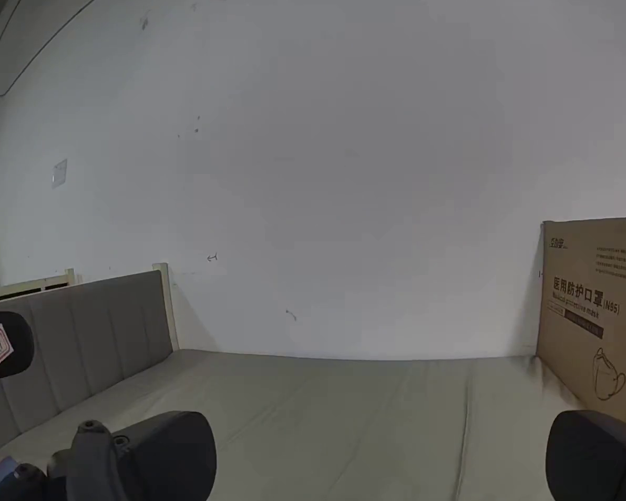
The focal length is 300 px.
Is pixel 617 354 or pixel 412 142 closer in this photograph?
pixel 617 354

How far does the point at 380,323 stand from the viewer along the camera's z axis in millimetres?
1020

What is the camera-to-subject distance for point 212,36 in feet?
3.889

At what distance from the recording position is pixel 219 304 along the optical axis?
120.9cm

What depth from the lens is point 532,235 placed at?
845 millimetres

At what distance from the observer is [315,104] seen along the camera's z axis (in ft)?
3.455

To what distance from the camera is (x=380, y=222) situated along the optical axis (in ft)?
3.299

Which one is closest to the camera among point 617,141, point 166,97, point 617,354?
point 617,354

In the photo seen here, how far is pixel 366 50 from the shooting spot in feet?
3.224

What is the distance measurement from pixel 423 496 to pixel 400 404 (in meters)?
0.331

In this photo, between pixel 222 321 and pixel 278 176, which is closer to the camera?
pixel 278 176

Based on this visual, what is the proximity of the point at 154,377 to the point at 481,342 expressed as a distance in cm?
119.6

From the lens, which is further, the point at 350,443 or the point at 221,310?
the point at 221,310

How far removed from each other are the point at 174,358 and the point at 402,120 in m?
1.290

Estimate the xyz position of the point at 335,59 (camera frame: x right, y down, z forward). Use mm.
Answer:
(52, -742, 1020)

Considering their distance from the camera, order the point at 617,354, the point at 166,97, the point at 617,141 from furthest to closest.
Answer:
the point at 166,97
the point at 617,141
the point at 617,354

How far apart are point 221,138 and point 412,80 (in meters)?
0.781

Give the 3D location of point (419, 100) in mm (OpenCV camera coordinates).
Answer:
(354, -546, 939)

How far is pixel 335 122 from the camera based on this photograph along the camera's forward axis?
103.5 centimetres

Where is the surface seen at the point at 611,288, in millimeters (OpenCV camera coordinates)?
(678, 76, 442)

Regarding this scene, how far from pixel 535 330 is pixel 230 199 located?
1.278 metres

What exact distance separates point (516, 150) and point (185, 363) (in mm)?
1480

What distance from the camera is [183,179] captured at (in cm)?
123.8
